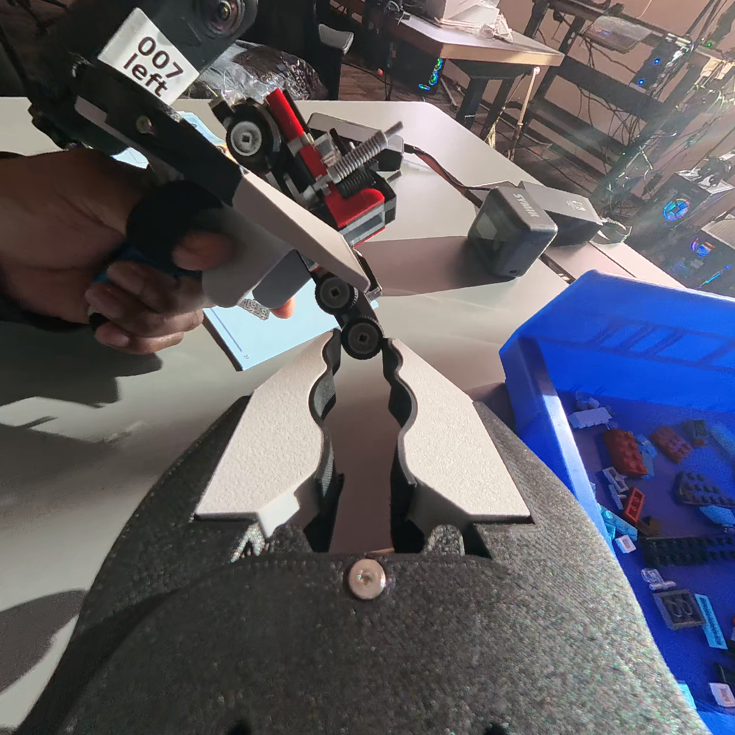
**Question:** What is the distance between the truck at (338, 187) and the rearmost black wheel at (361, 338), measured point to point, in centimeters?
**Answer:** 7.0

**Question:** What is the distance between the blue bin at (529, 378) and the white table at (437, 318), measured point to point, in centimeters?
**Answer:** 10.5

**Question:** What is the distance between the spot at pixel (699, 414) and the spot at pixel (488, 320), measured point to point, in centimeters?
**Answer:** 20.3

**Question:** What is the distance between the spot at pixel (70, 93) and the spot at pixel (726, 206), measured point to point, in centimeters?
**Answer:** 346.3

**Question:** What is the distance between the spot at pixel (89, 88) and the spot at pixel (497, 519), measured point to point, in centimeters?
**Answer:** 20.1

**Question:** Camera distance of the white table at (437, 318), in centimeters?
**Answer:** 27.8

